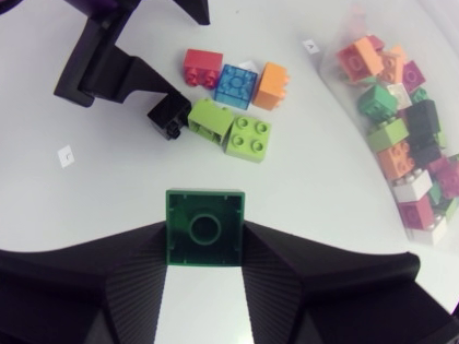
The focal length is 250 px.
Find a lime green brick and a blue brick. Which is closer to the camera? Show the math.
Lime green brick: pixel (211, 118), depth: about 18.9 cm
Blue brick: pixel (237, 79), depth: about 21.0 cm
Depths: 18.9 < 21.0
Answer: lime green brick
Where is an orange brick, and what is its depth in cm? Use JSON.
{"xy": [269, 95], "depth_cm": 19.8}
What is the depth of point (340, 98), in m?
0.220
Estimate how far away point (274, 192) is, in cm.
20.8
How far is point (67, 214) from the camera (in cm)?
20.1
